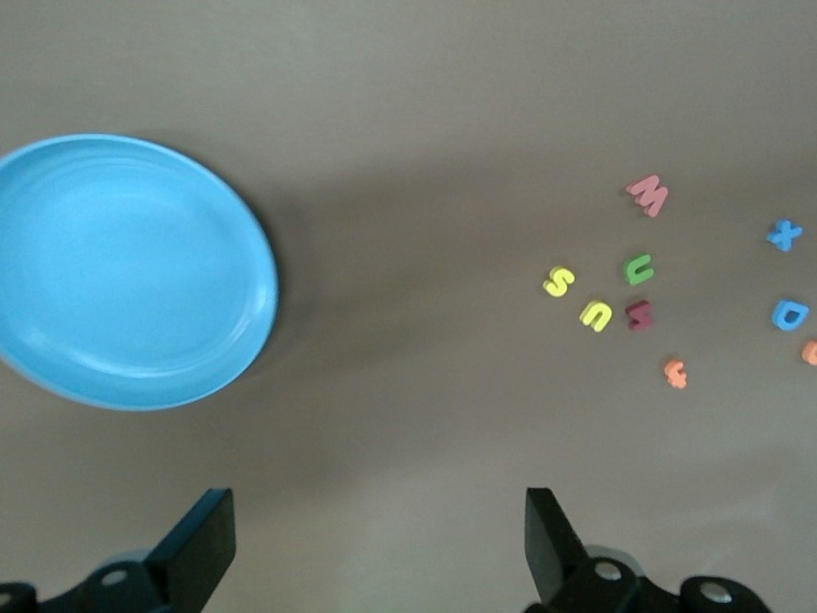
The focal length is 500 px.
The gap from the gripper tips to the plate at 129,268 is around 281 millimetres.
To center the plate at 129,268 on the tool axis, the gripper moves 191 millimetres left and 77 millimetres up.
